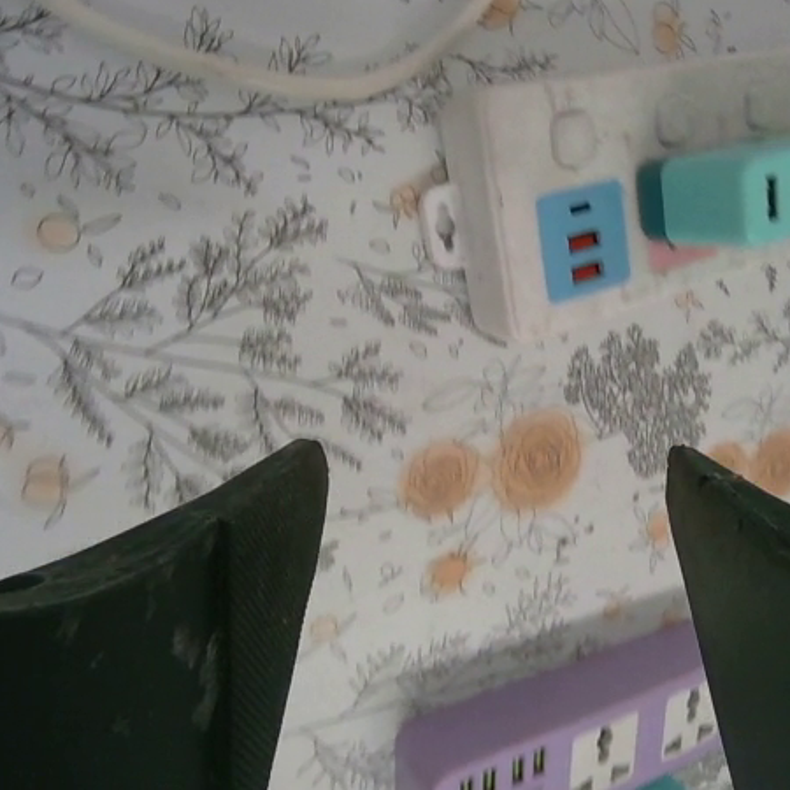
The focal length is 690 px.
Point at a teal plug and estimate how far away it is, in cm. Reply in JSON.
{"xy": [750, 193], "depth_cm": 18.9}
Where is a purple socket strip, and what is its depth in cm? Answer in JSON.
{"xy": [613, 720], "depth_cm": 27.6}
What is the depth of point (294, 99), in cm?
19.6
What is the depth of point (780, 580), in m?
0.086
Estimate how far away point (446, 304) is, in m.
0.234
